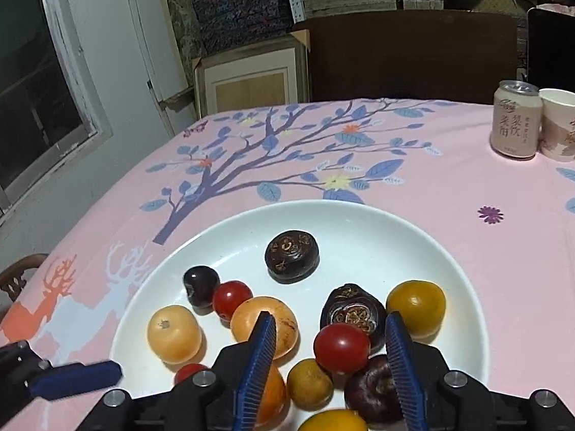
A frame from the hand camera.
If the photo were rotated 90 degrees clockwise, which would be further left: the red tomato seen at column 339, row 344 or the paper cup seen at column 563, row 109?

the red tomato

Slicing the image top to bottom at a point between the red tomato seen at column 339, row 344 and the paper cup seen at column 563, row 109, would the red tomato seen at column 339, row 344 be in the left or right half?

left

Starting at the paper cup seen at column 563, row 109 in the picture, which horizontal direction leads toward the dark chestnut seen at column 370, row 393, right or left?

left

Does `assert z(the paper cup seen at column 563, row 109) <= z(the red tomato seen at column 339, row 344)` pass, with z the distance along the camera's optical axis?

no

